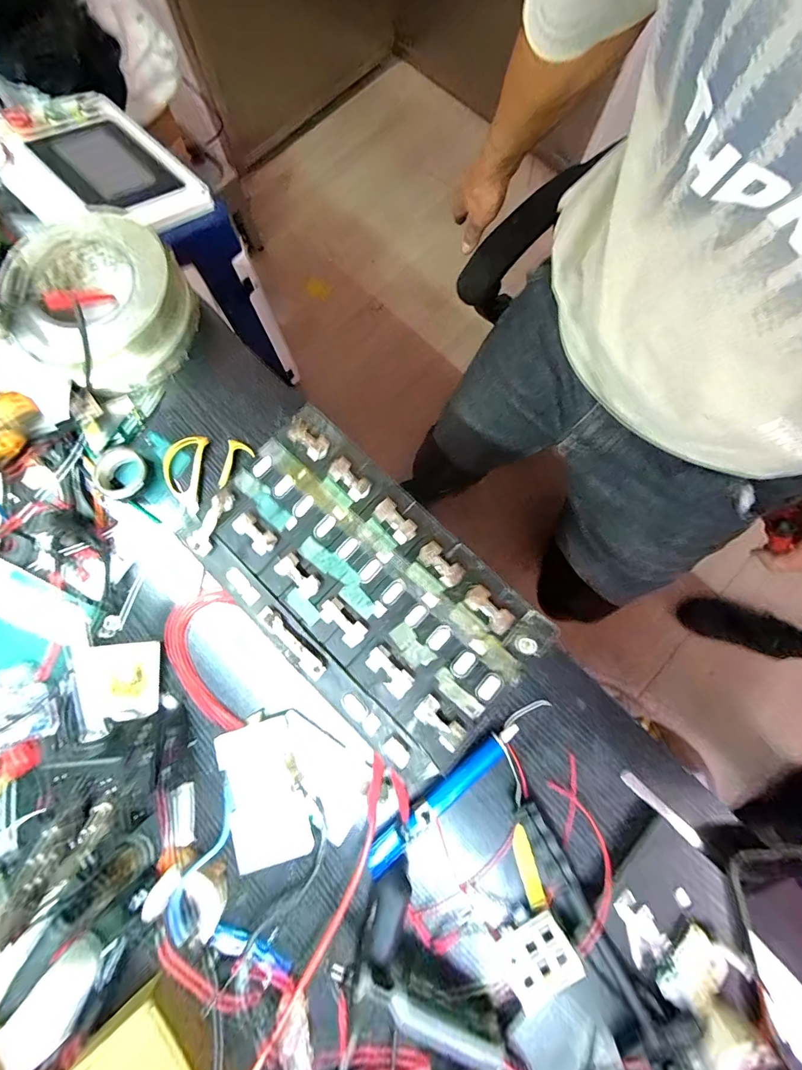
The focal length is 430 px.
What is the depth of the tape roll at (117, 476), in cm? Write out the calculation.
Edge pixels: (92, 473), (149, 473)
Actual size ≈ 6.6 cm
Apparent size = 149 - 92 = 57 px
Distance = focal length × actual size / apparent size = 430 × 6.6 / 57 = 49.8 cm
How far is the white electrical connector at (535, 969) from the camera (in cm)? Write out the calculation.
Edge pixels: (508, 929), (551, 1001)
Actual size ≈ 7.5 cm
Apparent size = √((551 - 508)² + (1001 - 929)²) = 84 px
Distance = focal length × actual size / apparent size = 430 × 7.5 / 84 = 38.4 cm
